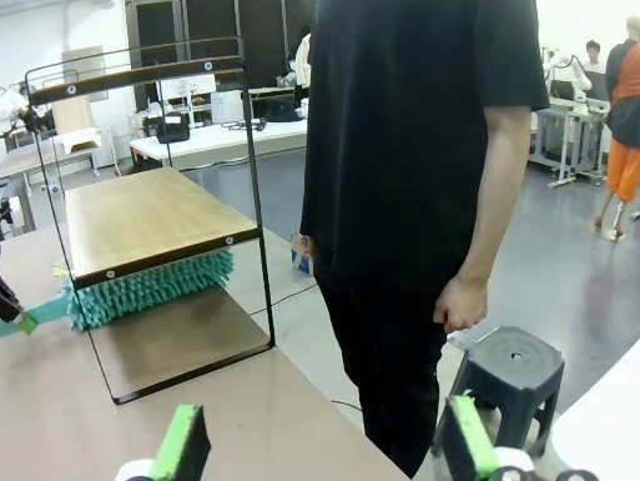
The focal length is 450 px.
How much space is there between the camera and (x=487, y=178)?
597 mm

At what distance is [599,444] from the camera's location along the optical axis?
14.17 inches

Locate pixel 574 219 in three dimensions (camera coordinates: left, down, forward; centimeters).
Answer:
(-202.8, -20.1, 318.6)

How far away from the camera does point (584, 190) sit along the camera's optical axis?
12.594 ft

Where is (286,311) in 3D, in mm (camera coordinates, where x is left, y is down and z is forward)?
(166, 350, 2193)

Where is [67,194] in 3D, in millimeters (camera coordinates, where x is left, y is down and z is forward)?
(430, -86, 685)

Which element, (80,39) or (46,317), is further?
(80,39)

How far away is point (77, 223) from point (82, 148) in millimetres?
1767

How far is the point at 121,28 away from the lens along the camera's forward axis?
5471 mm

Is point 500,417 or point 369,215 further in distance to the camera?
point 500,417

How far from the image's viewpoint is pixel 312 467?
1.227 feet

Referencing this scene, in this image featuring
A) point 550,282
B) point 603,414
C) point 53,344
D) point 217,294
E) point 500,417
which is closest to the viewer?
point 603,414

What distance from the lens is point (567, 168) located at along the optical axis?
4149mm

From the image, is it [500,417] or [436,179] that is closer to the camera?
[436,179]

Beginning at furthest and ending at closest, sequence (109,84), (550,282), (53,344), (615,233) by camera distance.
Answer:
(615,233) > (550,282) > (53,344) > (109,84)

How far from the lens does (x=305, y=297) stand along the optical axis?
2299mm

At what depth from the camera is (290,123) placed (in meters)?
2.327

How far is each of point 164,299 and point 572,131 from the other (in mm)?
4707

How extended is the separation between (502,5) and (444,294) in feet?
1.391

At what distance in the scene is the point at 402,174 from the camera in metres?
0.636

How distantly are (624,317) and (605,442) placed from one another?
206.7cm

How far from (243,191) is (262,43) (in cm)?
413.8

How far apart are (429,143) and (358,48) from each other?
0.171 metres
